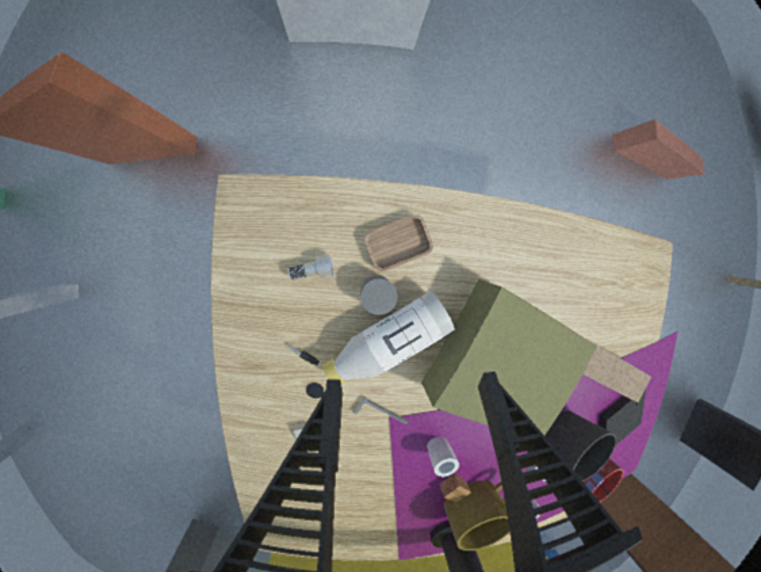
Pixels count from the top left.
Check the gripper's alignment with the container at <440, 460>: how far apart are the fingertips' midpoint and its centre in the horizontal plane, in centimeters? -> 24.4 centimetres
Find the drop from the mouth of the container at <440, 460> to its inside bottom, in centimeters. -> 4.6 centimetres
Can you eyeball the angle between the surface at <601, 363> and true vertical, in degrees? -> 73°
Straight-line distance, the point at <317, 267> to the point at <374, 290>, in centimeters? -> 6.4 centimetres
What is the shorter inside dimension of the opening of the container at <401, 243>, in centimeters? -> 3.9 centimetres
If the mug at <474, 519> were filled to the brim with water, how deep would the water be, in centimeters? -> 7.8 centimetres
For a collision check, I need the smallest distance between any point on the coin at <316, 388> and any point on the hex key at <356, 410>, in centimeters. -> 4.3 centimetres
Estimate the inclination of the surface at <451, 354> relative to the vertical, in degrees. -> 0°
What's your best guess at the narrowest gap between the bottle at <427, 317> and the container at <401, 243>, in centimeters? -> 3.8 centimetres
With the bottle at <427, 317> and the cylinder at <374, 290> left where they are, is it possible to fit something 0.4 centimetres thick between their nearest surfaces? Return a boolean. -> True
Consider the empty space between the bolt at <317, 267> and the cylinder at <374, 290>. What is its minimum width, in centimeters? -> 3.3 centimetres
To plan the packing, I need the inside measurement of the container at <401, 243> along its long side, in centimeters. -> 6.2 centimetres
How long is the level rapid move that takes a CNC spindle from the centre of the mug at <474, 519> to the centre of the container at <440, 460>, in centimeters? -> 16.5 centimetres
